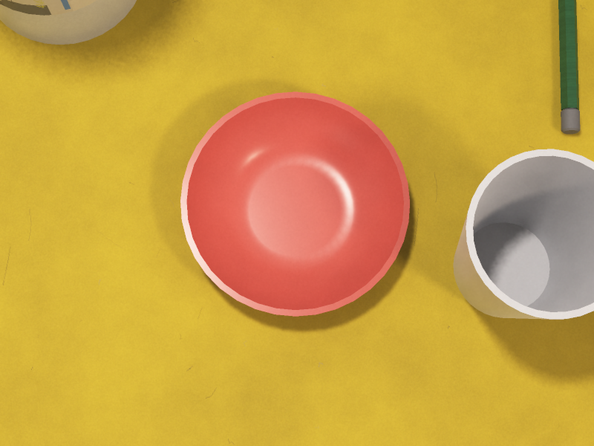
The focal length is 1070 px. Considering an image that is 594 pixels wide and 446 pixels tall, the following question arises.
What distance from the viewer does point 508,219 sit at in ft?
1.775

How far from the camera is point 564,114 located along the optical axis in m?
0.554

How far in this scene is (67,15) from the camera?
0.526 m

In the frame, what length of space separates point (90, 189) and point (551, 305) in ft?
0.773

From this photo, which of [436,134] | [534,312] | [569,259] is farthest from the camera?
[436,134]

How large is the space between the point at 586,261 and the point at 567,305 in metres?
0.031

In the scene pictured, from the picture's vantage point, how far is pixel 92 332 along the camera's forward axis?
0.533 meters

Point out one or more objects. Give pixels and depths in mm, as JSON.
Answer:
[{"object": "cup", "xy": [531, 238], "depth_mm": 544}]

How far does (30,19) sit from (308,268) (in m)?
0.185

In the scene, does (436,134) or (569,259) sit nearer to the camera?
(569,259)

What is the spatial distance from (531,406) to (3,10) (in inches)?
12.89

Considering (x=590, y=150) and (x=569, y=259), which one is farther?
(x=590, y=150)

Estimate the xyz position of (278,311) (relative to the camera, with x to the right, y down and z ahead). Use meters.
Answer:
(-0.009, 0.042, 0.512)

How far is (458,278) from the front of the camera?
1.723 feet

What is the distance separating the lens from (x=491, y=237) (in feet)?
1.785

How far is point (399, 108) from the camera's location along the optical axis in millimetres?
560

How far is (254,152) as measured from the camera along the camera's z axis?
21.51 inches

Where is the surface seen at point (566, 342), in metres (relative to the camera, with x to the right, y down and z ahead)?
(0.135, 0.060, 0.539)
